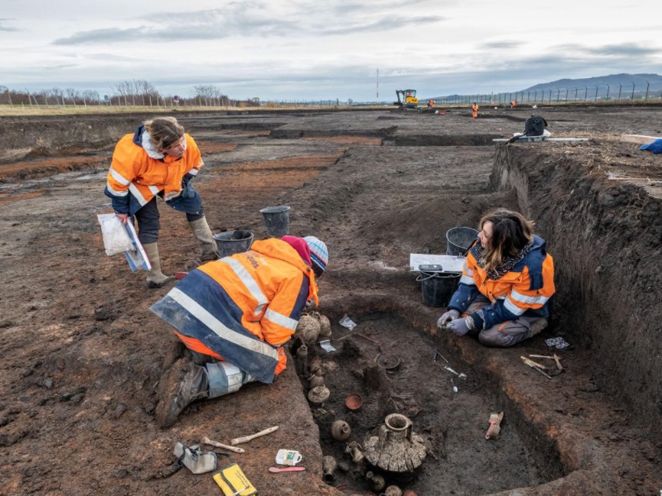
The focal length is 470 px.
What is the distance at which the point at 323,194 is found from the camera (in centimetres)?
971

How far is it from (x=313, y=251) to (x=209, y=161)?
13.5 metres

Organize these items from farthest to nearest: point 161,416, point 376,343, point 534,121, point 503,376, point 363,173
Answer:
point 363,173 → point 534,121 → point 376,343 → point 503,376 → point 161,416

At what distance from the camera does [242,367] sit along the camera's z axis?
355 cm

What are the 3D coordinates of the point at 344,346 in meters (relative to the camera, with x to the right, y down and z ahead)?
(0.15, 1.04, 4.93)

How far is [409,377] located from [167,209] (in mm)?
7338

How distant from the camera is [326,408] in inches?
162

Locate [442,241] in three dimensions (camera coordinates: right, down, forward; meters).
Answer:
(1.67, -0.09, 6.96)

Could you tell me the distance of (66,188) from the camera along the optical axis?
12440 millimetres

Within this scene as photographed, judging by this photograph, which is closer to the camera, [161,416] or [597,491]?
[597,491]

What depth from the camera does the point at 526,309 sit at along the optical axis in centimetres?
425

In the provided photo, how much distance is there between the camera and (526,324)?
4.36 metres

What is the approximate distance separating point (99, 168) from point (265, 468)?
15.6 metres

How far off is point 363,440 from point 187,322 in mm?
1727

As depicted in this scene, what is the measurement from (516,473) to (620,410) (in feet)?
2.98

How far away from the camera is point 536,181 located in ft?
21.0

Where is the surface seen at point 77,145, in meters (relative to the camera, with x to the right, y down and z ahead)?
(-10.89, -4.42, 20.13)

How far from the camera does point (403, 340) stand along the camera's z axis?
5204 mm

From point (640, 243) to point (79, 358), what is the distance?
4.84 meters

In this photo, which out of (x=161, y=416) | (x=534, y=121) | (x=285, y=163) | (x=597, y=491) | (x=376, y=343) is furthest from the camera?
(x=285, y=163)

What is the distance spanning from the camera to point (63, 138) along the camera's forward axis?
1927 cm

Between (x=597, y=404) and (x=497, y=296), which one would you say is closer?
(x=597, y=404)
